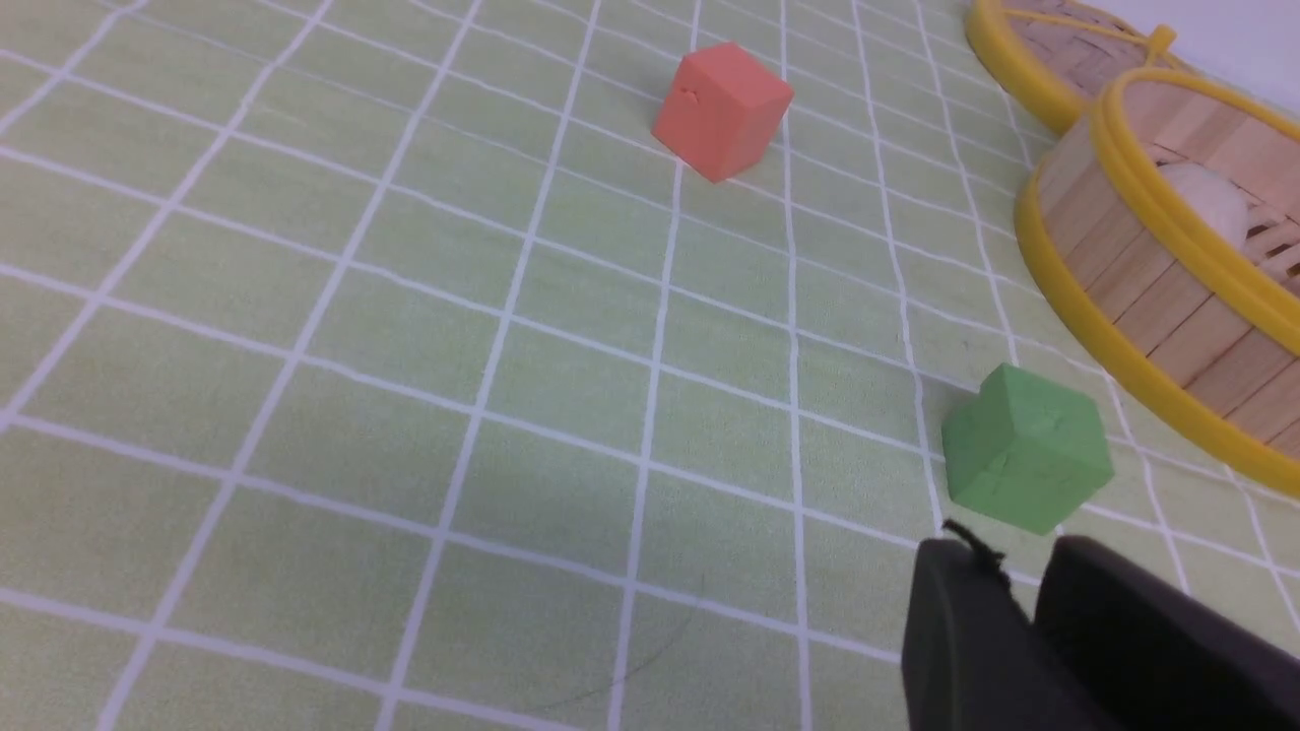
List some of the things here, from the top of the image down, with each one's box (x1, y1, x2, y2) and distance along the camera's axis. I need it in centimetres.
- round wicker basket: [966, 0, 1189, 134], 57.1 cm
- red block: [653, 43, 794, 183], 35.0 cm
- round wicker basket: [1017, 68, 1300, 494], 35.5 cm
- white round object: [1159, 162, 1249, 250], 38.5 cm
- green block: [942, 363, 1114, 535], 27.7 cm

